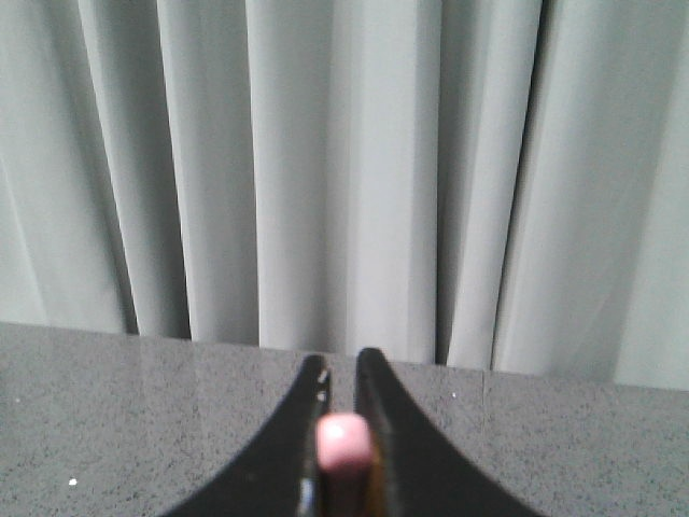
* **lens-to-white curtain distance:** 0.467 m
